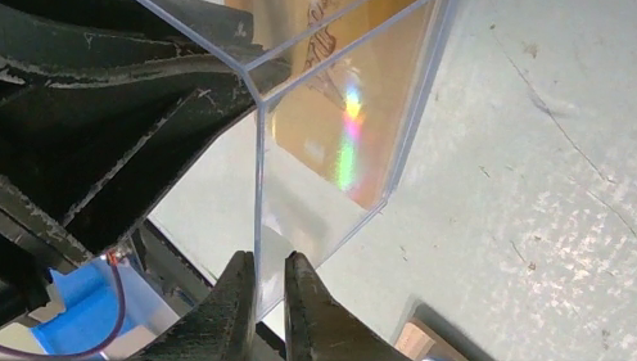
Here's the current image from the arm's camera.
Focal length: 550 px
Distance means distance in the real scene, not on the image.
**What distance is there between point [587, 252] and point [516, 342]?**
around 5.3 cm

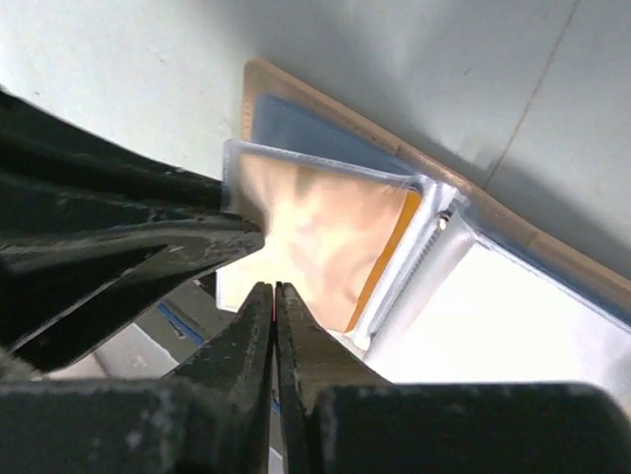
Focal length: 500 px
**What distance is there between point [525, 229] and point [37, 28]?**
around 25.0 cm

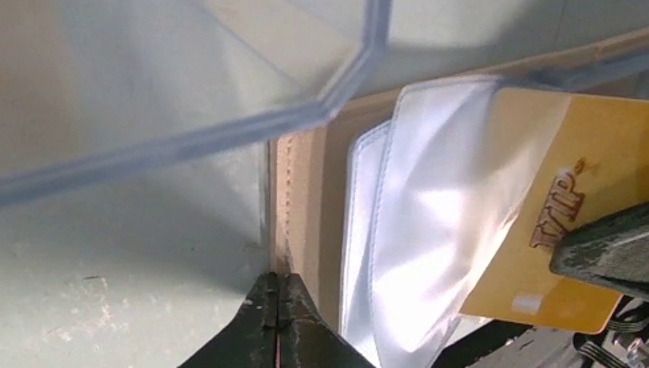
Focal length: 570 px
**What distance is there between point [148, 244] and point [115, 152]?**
around 2.4 cm

